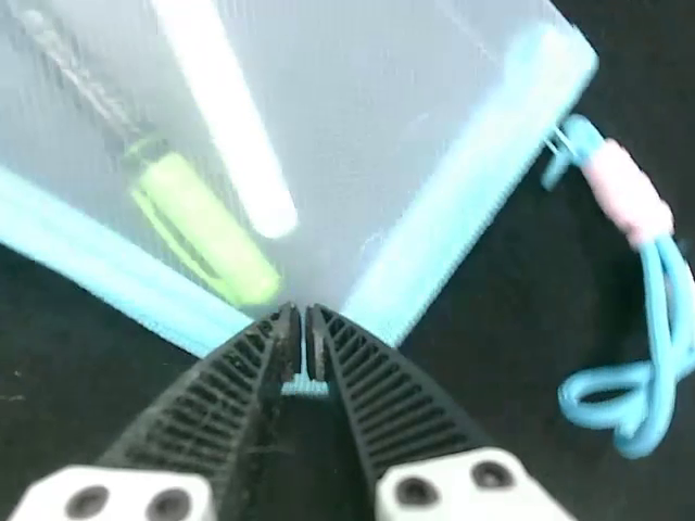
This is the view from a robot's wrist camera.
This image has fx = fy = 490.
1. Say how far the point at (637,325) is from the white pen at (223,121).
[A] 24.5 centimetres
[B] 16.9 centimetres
B
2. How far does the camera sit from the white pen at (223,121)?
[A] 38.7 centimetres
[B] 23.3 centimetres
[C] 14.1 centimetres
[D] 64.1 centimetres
C
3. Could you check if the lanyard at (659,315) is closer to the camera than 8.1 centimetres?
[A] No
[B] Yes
A
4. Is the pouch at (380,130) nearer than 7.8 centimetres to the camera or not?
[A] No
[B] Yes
A
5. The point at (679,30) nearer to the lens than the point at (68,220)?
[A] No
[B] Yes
A
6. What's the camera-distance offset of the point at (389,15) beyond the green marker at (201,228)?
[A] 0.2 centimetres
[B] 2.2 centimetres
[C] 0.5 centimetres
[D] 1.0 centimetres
B
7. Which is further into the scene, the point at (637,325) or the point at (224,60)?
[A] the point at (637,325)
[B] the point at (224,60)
A
